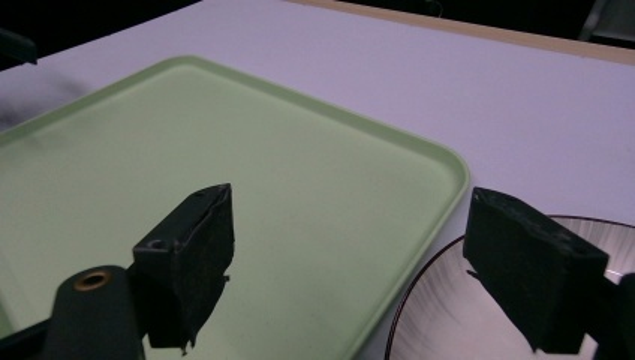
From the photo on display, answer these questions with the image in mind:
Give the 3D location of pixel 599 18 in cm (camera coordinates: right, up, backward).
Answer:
(98.8, 56.2, -113.2)

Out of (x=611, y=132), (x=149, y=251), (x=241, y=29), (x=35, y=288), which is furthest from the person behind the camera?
(x=241, y=29)

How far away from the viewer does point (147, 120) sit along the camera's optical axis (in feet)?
1.069

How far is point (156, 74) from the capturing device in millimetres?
393

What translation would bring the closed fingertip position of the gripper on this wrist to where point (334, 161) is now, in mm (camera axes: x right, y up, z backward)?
(5, 21, -144)

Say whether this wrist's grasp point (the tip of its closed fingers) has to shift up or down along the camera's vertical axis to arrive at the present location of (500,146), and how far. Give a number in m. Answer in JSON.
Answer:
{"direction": "up", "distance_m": 0.033}

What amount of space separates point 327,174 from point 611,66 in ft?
1.021

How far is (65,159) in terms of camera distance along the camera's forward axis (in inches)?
11.66

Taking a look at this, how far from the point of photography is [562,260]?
0.212 feet

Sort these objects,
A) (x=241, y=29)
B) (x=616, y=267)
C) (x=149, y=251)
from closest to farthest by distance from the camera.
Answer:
(x=149, y=251), (x=616, y=267), (x=241, y=29)

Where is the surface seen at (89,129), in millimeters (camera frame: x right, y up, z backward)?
(-231, 51, -327)

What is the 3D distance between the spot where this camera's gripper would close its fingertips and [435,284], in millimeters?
78

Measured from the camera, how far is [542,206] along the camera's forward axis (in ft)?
0.707

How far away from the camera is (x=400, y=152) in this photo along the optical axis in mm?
255

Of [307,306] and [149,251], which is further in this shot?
[307,306]

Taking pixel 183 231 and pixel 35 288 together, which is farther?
pixel 35 288

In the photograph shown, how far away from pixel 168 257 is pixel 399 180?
19.4 cm

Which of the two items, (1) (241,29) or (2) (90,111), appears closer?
(2) (90,111)

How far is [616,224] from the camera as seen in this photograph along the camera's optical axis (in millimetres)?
161

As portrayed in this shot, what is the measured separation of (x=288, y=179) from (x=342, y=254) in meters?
0.077

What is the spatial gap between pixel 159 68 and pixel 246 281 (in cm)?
32.1

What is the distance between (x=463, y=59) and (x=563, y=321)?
350mm

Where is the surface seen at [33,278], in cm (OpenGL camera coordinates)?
(-18.4, -6.4, -21.0)

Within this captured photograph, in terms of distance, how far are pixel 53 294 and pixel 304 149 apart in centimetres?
19.4

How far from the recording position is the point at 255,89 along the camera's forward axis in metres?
0.341

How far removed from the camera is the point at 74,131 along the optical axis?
0.327m

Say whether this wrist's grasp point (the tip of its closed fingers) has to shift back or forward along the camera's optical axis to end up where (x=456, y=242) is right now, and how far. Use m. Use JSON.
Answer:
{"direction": "forward", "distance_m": 0.050}
